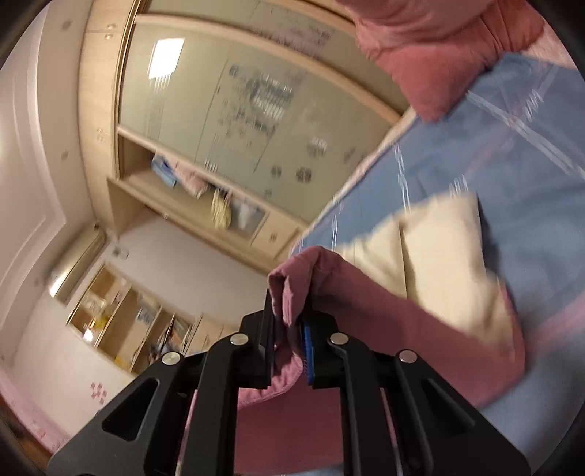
Is pixel <210, 226> or is pixel <463, 163> the farther one from the camera? pixel <210, 226>
Find the distance between pixel <279, 262> and the camera. I need it in feet. 5.5
Tell me if pixel <219, 141> is beyond 2.4ft from the camera. Yes
